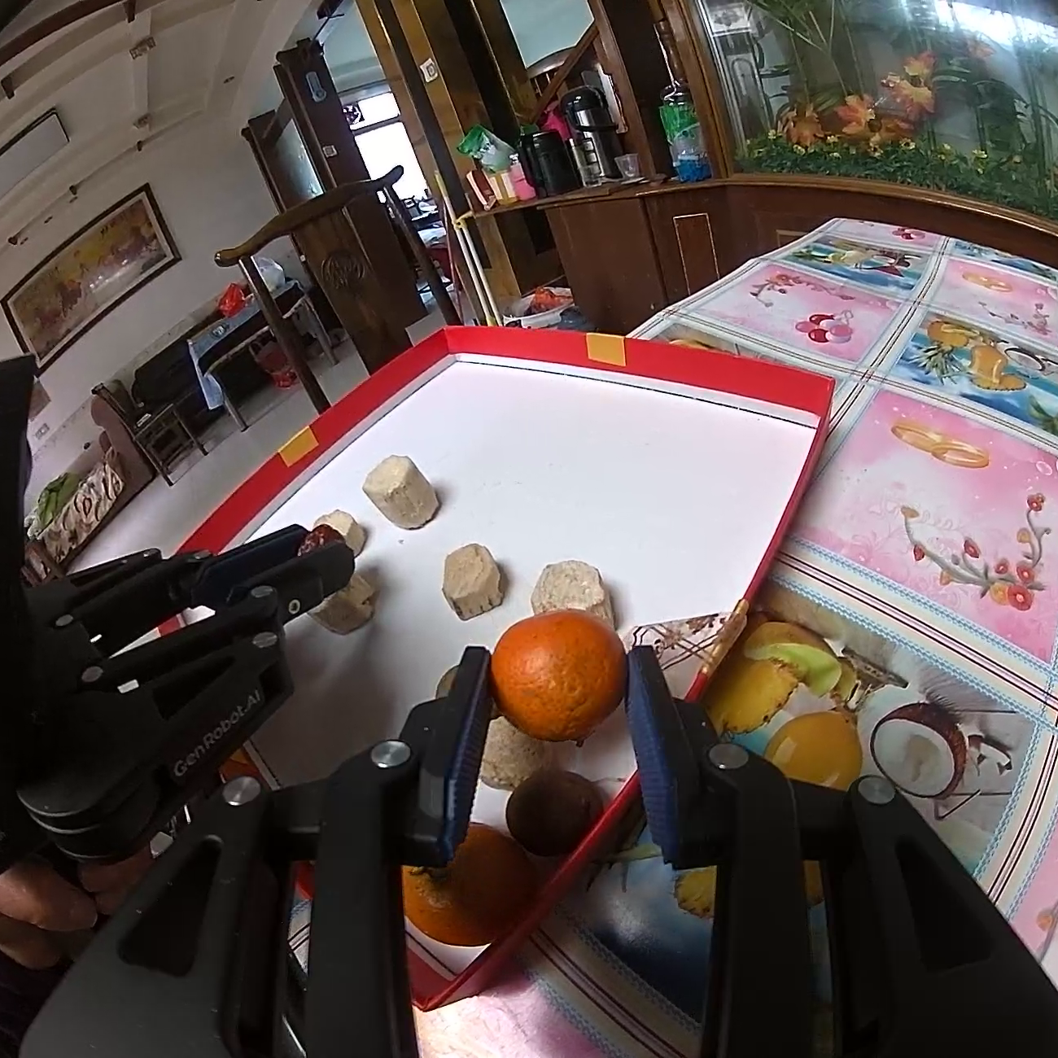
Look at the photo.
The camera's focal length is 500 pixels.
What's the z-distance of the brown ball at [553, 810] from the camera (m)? 0.110 metres
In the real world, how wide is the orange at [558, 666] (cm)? 3.1 centimetres
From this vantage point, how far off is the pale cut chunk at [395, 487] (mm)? 205 millimetres
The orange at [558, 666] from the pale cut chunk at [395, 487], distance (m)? 0.130 metres
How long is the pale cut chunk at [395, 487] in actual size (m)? 0.034 metres
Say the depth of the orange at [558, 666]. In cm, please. 10.6 centimetres
